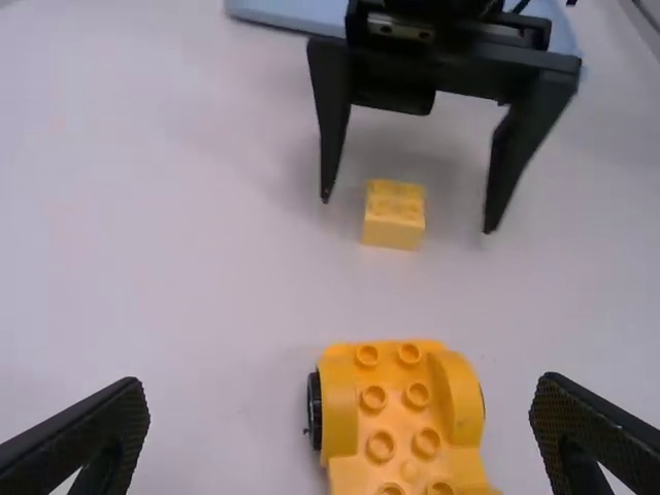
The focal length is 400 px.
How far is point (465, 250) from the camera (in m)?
0.230
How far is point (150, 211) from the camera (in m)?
0.221
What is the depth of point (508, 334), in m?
0.195
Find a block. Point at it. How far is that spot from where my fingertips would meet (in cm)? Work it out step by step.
Where the fingertips would meet: at (340, 397), depth ≈ 9.5 cm
Block: at (395, 215), depth ≈ 21.3 cm
Ahead = object depth - fingertip depth = 21.3 - 9.5 = 11.8 cm
Right of the fingertips ≈ 2.9 cm
Down from the fingertips ≈ -5.4 cm
Distance = √(ahead² + right² + down²) = √(11.8² + 2.9² + (-5.4)²) = 13.3 cm
